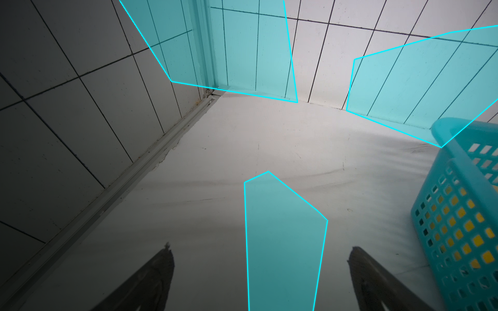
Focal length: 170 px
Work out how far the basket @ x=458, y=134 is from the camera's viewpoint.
Close to 0.164 metres.
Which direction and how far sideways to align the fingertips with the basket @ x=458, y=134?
0.191 metres to the right to line up with the basket @ x=458, y=134.
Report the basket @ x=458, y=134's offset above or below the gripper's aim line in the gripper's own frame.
0.031 metres up in the tool frame.
